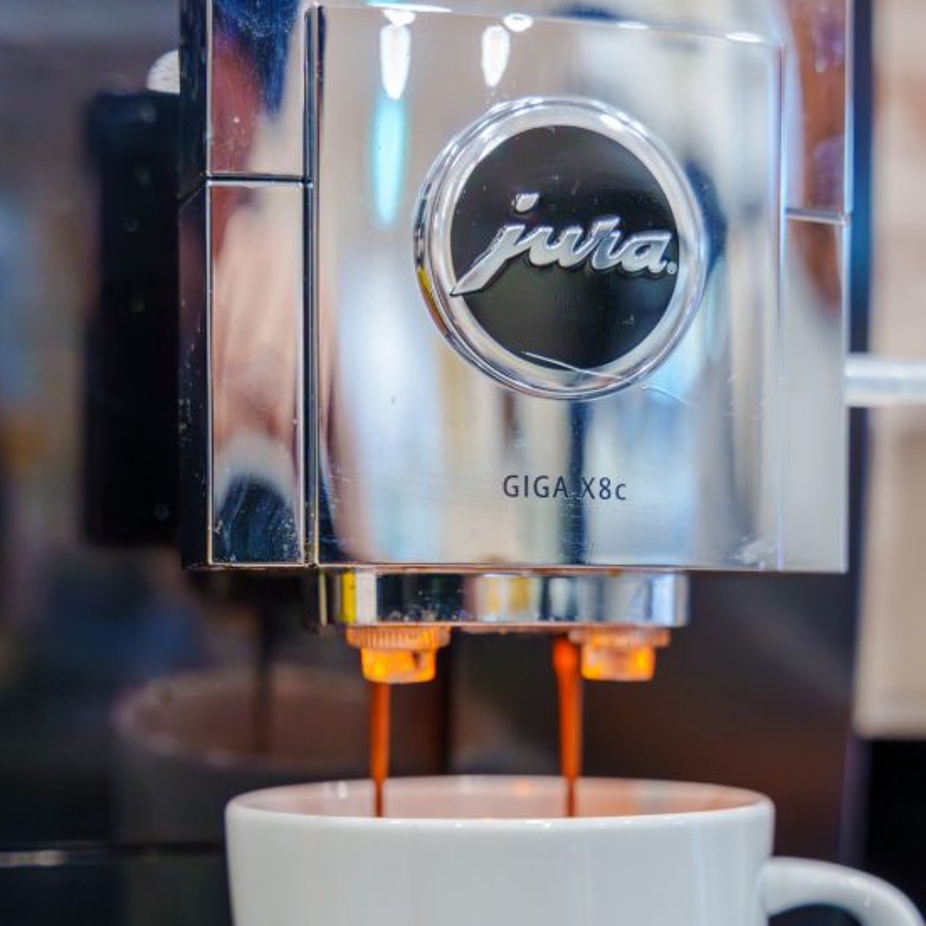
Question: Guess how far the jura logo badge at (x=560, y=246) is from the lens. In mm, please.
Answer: 403

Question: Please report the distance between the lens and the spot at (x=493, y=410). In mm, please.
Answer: 404

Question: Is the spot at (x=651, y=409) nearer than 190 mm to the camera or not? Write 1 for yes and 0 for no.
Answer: 0

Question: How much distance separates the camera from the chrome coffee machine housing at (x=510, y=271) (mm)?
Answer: 403

